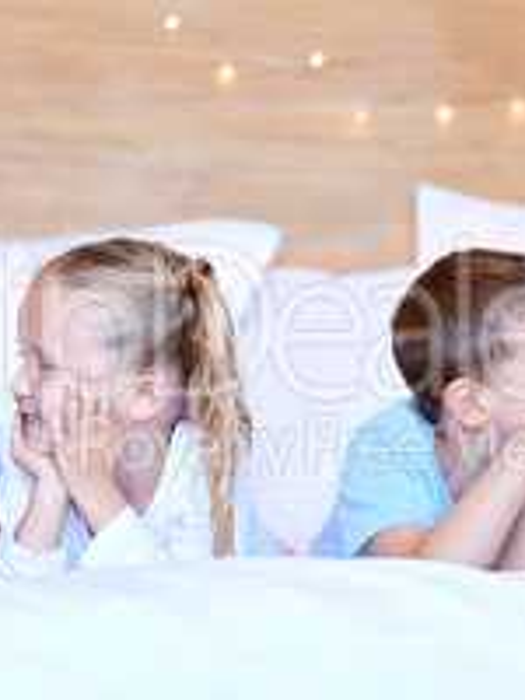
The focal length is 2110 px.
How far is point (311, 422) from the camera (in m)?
2.24
